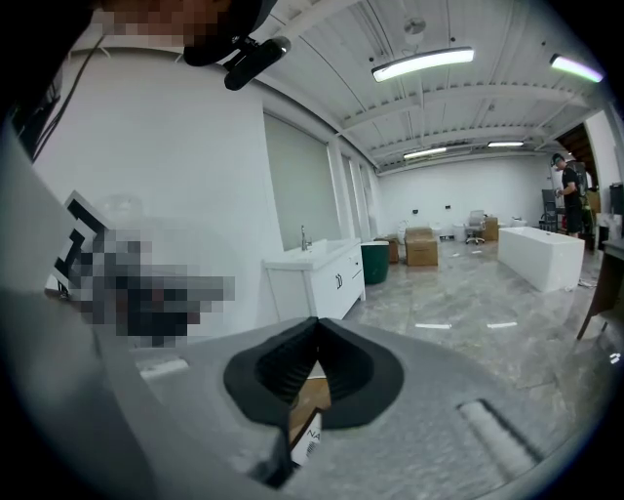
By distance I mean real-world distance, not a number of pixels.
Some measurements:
I'd like to know the distance between the spot at pixel x=215, y=139 and the spot at pixel x=436, y=272. Answer in a sentence. Answer: The straight-line distance between the spot at pixel x=215, y=139 and the spot at pixel x=436, y=272 is 10.7 feet.
Tell me the distance between the spot at pixel x=195, y=173 and the spot at pixel x=429, y=197. Answer in a sentence. Answer: The estimated distance from the spot at pixel x=429, y=197 to the spot at pixel x=195, y=173 is 18.7 feet.
Is it the spot at pixel x=431, y=224 or the spot at pixel x=215, y=139 that's closer to the camera? Answer in a sentence. Answer: Checking the spot at pixel x=431, y=224 against the spot at pixel x=215, y=139, the one with less depth is the spot at pixel x=215, y=139.
